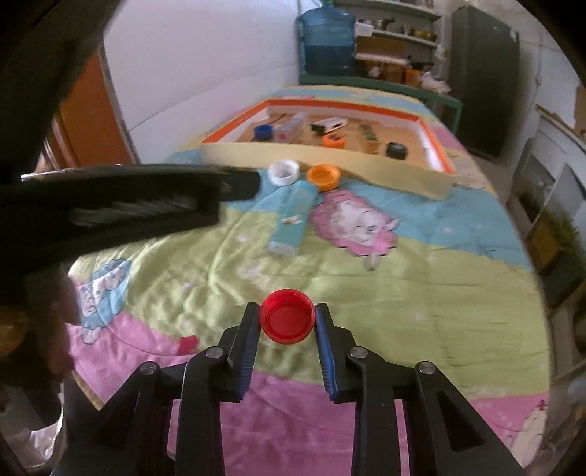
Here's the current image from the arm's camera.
Prompt: The spot at pixel column 429, row 113 — depth?
Response: 45.3 cm

Prompt: what depth is the spot at pixel column 133, row 181 at
Response: 5.1 cm

Prompt: Which is further off, the spot at pixel column 474, row 166 or the spot at pixel column 226, row 205?
Response: the spot at pixel column 474, row 166

Prompt: Need depth of the spot at pixel column 351, row 145 from the camera.
Response: 27.4 cm

Prompt: does the spot at pixel column 161, row 137 sit closer to the lens than the spot at pixel column 357, row 166 does
Response: nope

Prompt: Determine the distance from the spot at pixel column 357, row 166 to the spot at pixel column 474, row 166.
Response: 24.5 cm

Prompt: What is the true 3D distance from the spot at pixel column 429, row 113 to the spot at pixel column 133, row 181?
Response: 69.5 cm

